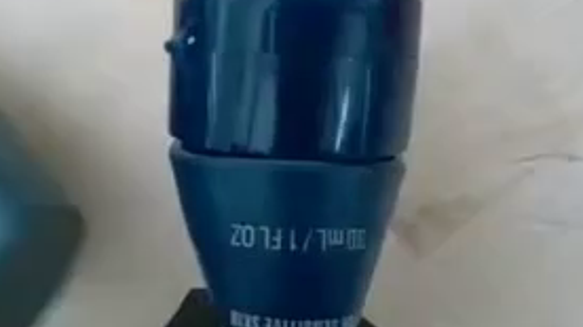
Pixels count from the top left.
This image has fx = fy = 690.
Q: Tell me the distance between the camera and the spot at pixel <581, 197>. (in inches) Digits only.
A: 4.9
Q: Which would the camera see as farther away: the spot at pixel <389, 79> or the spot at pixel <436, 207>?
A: spot at pixel <436, 207>
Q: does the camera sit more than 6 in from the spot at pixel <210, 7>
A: no
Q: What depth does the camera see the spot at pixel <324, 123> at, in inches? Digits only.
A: 2.9
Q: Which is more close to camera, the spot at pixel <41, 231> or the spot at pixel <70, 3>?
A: spot at pixel <41, 231>
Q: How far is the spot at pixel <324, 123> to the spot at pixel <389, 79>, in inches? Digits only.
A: 0.4
